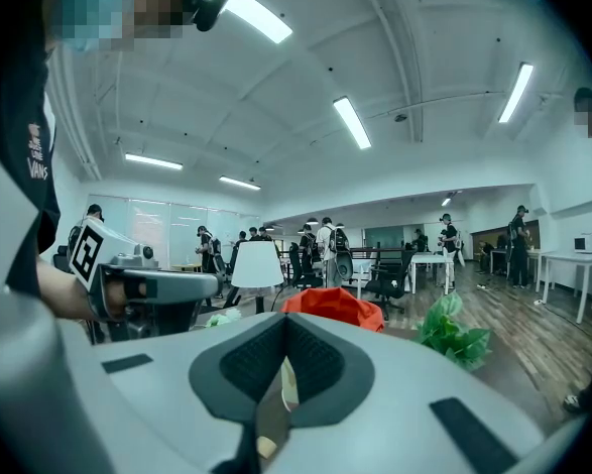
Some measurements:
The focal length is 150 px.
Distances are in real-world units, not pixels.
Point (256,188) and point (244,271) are 4.32 metres apart.
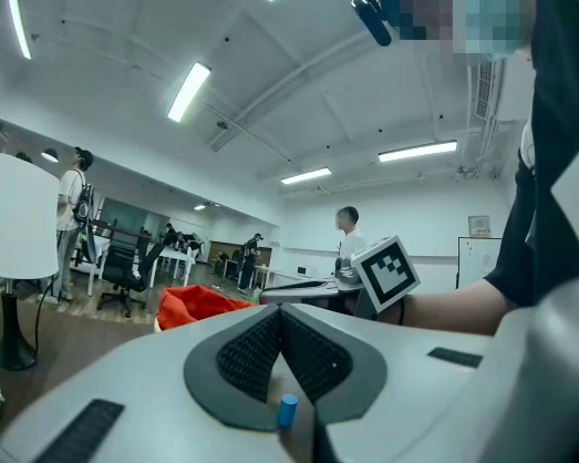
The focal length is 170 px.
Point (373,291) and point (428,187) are 4.23 metres apart.
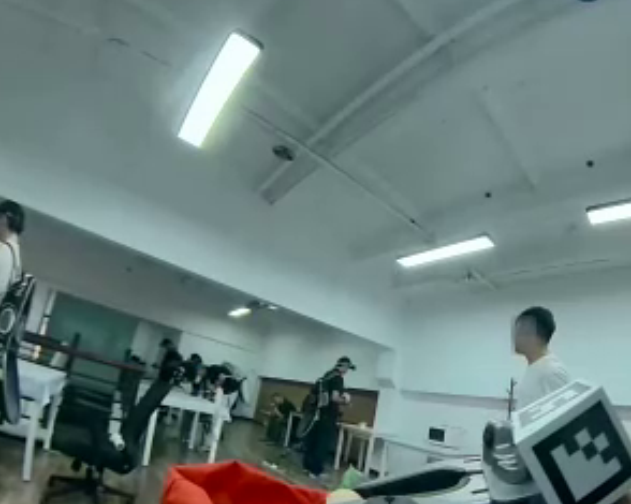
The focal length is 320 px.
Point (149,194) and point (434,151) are 3.06 metres apart.
